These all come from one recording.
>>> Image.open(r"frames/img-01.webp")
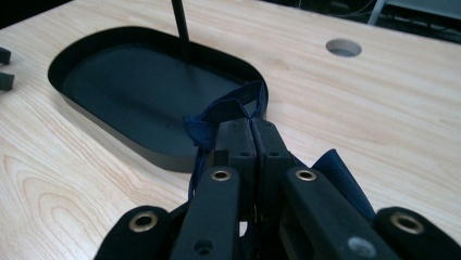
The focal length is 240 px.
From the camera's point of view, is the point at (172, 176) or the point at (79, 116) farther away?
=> The point at (79, 116) is deeper.
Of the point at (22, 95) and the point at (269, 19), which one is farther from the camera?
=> The point at (269, 19) lies farther out.
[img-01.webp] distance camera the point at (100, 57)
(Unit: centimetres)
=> Its depth is about 35.1 cm.
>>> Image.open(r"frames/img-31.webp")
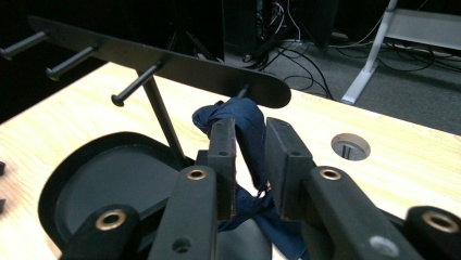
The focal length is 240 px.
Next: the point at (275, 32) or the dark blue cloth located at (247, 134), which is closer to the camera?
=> Closer: the dark blue cloth located at (247, 134)
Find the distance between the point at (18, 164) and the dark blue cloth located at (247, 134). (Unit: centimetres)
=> ~42.4 cm
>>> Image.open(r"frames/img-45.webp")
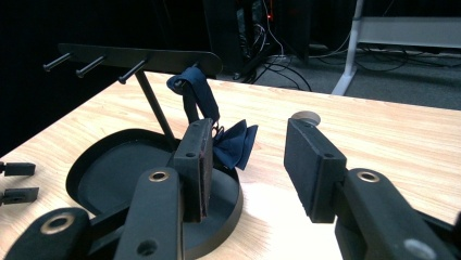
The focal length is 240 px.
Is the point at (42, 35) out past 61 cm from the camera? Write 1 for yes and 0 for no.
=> 1
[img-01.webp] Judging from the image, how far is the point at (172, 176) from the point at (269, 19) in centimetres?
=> Around 32.8 cm, point to point.
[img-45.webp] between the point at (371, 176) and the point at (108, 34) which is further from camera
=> The point at (108, 34) sits farther back.
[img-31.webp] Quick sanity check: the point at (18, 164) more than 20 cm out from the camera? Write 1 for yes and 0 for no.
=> 1
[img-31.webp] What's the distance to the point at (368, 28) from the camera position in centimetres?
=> 155.4 cm or so.
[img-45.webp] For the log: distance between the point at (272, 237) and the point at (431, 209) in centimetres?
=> My estimate is 17.7 cm.
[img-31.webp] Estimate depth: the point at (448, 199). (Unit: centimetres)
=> It's roughly 25.7 cm from the lens.
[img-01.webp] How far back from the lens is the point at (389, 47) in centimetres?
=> About 33.6 cm from the camera.
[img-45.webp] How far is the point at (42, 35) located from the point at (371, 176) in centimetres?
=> 123.9 cm
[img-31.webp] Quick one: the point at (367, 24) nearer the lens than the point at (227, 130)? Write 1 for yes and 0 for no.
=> 0
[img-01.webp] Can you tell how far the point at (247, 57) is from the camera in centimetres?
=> Looks like 33.8 cm.
